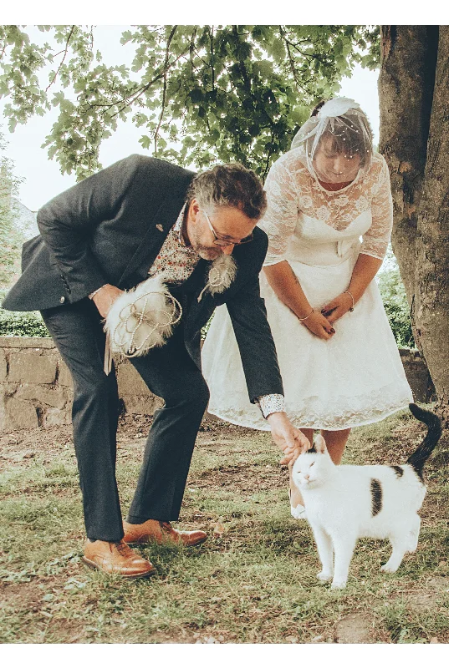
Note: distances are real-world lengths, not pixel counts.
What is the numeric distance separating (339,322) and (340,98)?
2.94ft

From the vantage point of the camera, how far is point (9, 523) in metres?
2.72

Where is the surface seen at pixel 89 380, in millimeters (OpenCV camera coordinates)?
(-467, 160, 2188)

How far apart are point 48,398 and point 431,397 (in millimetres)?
2469

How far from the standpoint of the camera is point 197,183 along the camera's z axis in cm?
211

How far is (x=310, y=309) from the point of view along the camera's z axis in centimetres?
261

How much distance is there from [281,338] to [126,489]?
116 cm

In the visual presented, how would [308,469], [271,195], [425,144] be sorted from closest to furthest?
[308,469], [271,195], [425,144]

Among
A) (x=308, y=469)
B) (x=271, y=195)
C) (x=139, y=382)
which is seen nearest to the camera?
(x=308, y=469)

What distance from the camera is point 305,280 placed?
8.68 ft

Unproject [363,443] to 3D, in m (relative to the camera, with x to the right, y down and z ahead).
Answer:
(0.78, 0.62, 3.56)

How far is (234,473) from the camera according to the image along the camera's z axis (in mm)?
3408

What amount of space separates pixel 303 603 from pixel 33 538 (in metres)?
1.14

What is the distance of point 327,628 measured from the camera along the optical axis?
77.6 inches

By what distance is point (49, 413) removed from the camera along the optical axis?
4258 mm

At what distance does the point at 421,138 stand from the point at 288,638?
2.41 meters

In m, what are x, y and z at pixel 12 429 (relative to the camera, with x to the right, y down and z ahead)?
(-1.39, 0.63, 4.17)

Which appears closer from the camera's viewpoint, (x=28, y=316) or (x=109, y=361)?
(x=109, y=361)

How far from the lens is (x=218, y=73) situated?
3.46 metres

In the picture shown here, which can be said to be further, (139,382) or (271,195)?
(139,382)

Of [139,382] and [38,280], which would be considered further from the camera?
[139,382]

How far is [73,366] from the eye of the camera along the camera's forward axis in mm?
2232

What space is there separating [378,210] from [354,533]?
131 centimetres
